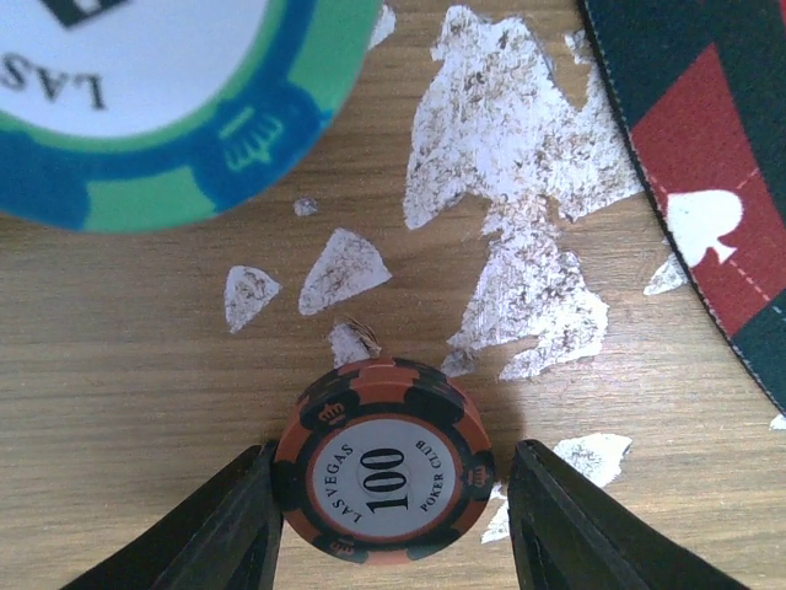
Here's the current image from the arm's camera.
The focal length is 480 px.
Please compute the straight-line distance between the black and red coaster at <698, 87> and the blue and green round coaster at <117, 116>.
~8.1cm
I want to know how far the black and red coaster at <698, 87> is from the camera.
~7.4cm
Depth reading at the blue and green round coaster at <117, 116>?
~3.3cm
